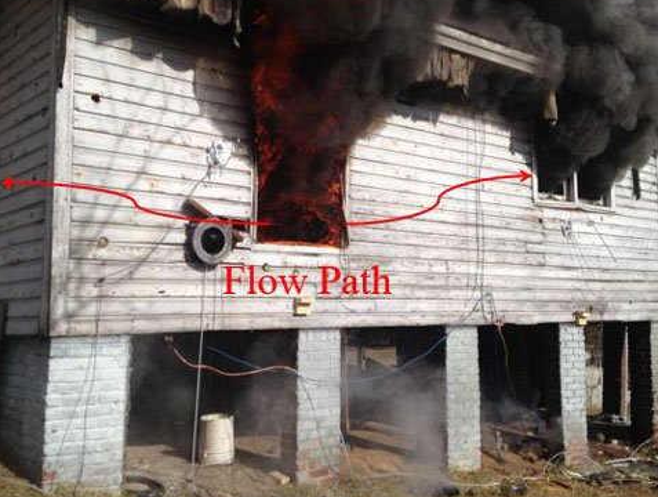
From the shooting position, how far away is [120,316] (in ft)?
23.5

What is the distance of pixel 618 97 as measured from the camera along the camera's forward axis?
11.3 meters

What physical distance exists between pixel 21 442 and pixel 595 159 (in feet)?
34.7

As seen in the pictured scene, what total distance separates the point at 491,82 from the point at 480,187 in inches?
67.4

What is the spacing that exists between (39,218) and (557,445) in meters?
9.32

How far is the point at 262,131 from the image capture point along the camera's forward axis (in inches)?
330

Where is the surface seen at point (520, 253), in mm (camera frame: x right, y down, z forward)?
(3288, 80, 11323)

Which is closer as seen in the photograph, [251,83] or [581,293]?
[251,83]

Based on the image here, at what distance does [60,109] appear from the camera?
22.5ft

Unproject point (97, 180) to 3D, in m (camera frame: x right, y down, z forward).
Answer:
(-2.51, -0.74, 7.07)

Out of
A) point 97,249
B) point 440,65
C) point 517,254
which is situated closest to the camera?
point 97,249

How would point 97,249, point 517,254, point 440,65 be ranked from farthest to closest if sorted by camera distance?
point 517,254, point 440,65, point 97,249

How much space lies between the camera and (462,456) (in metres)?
10.3

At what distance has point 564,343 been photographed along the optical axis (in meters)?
11.9

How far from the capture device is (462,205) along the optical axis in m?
10.6

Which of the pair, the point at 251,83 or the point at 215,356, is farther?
the point at 215,356

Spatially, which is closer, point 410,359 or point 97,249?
point 97,249

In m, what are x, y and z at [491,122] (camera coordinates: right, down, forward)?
(2.78, -2.16, 11.20)

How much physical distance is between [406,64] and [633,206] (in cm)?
717

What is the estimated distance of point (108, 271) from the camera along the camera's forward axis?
7124 mm

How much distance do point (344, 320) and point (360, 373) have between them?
7.19 m

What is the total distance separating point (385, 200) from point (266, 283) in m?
2.36

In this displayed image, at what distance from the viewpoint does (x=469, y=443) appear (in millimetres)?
10395
